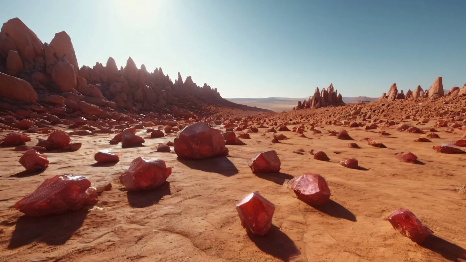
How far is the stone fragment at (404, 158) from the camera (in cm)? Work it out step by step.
Opposite edges: (394, 154), (417, 157)
True span ≈ 31.9 cm
Span in the image = √((417 − 394)² + (157 − 154)²) = 23 px
Focal length ≈ 200 px
Depth = focal length × true span / span in the image = 200 × 31.9 / 23 = 277.4 cm
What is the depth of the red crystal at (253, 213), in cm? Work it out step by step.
Opposite edges: (237, 204), (269, 230)
True span ≈ 25.0 cm
Span in the image = √((269 − 237)² + (230 − 204)²) = 41 px
Depth = focal length × true span / span in the image = 200 × 25.0 / 41 = 122.0 cm
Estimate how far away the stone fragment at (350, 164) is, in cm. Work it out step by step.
Opposite edges: (339, 162), (358, 164)
True span ≈ 24.1 cm
Span in the image = √((358 − 339)² + (164 − 162)²) = 19 px
Depth = focal length × true span / span in the image = 200 × 24.1 / 19 = 253.7 cm
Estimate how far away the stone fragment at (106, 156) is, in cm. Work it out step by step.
Opposite edges: (93, 157), (118, 157)
True span ≈ 34.5 cm
Span in the image = 118 − 93 = 25 px
Depth = focal length × true span / span in the image = 200 × 34.5 / 25 = 276.0 cm
